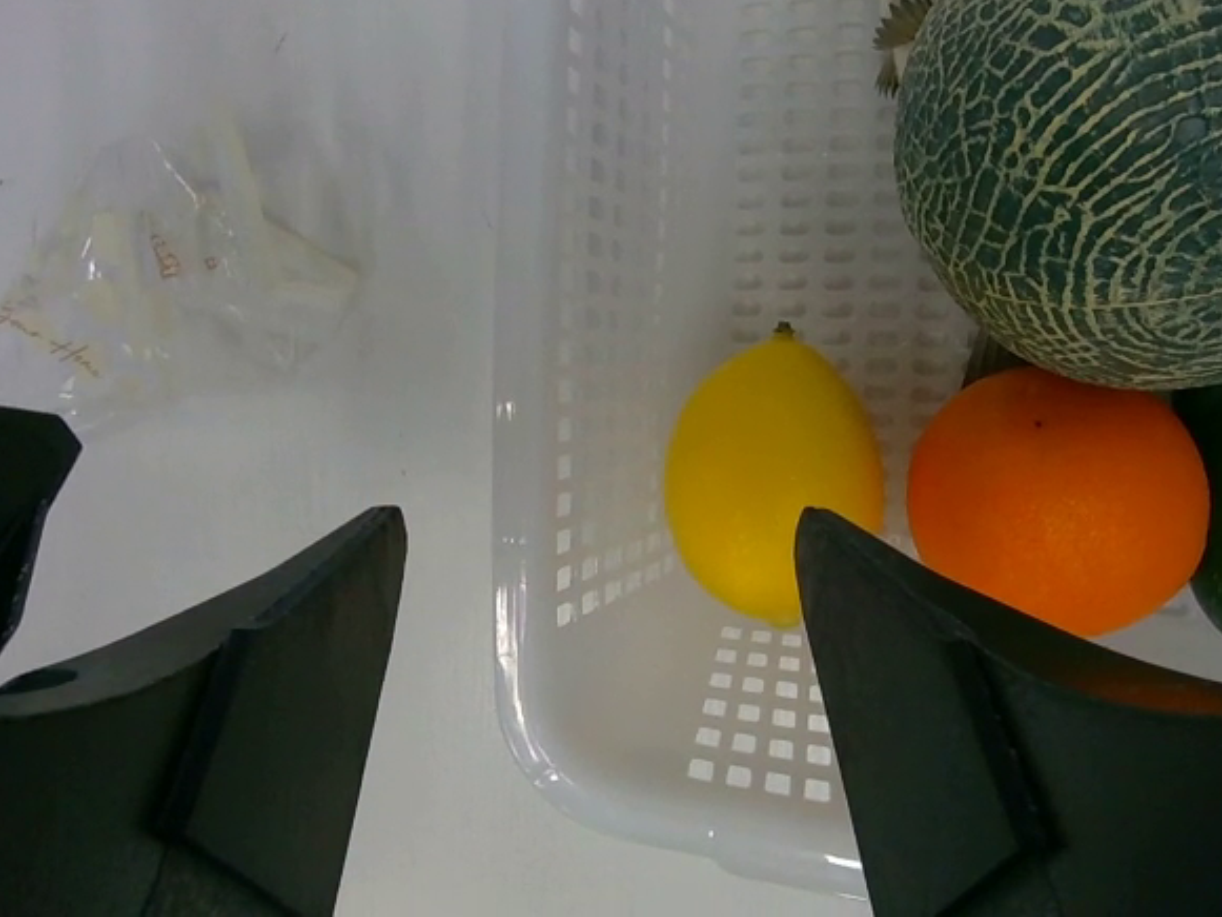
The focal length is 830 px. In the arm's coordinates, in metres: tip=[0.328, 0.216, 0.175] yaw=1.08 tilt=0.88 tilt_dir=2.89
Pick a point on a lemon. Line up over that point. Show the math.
Lemon: pixel (772, 434)
Where the gripper would land: (695, 478)
Gap right in the picture ~ 0.022 m
Gap up in the picture ~ 0.013 m
Picture right, in the arm's axes = (cos(yaw), sin(yaw)) = (cos(1.08), sin(1.08)) = (0.471, 0.882)
Picture up, in the arm's axes = (-sin(yaw), cos(yaw)) = (-0.882, 0.471)
Move = gap right * picture right + gap up * picture up = 0.022 * (0.471, 0.882) + 0.013 * (-0.882, 0.471) = (-0.001, 0.026) m
Target = tip + move = (0.328, 0.216) + (-0.001, 0.026) = (0.327, 0.242) m
Length of the move = sqrt((-0.001)**2 + 0.026**2) = 0.026 m
Lined up to begin with (within 0.02 m)? 0.026 >= 0.02, so no
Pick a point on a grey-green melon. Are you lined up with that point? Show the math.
Grey-green melon: pixel (1086, 102)
Where the gripper would land: (695, 478)
Gap right in the picture ~ 0.086 m
Gap up in the picture ~ 0.077 m
Picture right, in the arm's axes = (cos(yaw), sin(yaw)) = (cos(1.08), sin(1.08)) = (0.471, 0.882)
Picture up, in the arm's axes = (-sin(yaw), cos(yaw)) = (-0.882, 0.471)
Move = gap right * picture right + gap up * picture up = 0.086 * (0.471, 0.882) + 0.077 * (-0.882, 0.471) = (-0.027, 0.112) m
Target = tip + move = (0.328, 0.216) + (-0.027, 0.112) = (0.301, 0.328) m
Length of the move = sqrt((-0.027)**2 + 0.112**2) = 0.115 m
Lined up (within 0.02 m)? 0.115 >= 0.02, so no
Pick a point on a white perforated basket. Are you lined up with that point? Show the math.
White perforated basket: pixel (703, 192)
Where the gripper would land: (695, 478)
Gap right in the picture ~ -0.006 m
Gap up in the picture ~ 0.099 m
Picture right, in the arm's axes = (cos(yaw), sin(yaw)) = (cos(1.08), sin(1.08)) = (0.471, 0.882)
Picture up, in the arm's axes = (-sin(yaw), cos(yaw)) = (-0.882, 0.471)
Move = gap right * picture right + gap up * picture up = -0.006 * (0.471, 0.882) + 0.099 * (-0.882, 0.471) = (-0.090, 0.041) m
Target = tip + move = (0.328, 0.216) + (-0.090, 0.041) = (0.238, 0.257) m
Length of the move = sqrt((-0.090)**2 + 0.041**2) = 0.099 m
Lined up (within 0.02 m)? 0.099 >= 0.02, so no
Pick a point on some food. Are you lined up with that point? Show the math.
Food: pixel (1056, 495)
Where the gripper would land: (695, 478)
Gap right in the picture ~ 0.095 m
Gap up in the picture ~ -0.001 m
Picture right, in the arm's axes = (cos(yaw), sin(yaw)) = (cos(1.08), sin(1.08)) = (0.471, 0.882)
Picture up, in the arm's axes = (-sin(yaw), cos(yaw)) = (-0.882, 0.471)
Move = gap right * picture right + gap up * picture up = 0.095 * (0.471, 0.882) + (-0.001) * (-0.882, 0.471) = (0.046, 0.083) m
Target = tip + move = (0.328, 0.216) + (0.046, 0.083) = (0.374, 0.299) m
Length of the move = sqrt(0.046**2 + 0.083**2) = 0.095 m
Lined up (within 0.02 m)? 0.095 >= 0.02, so no
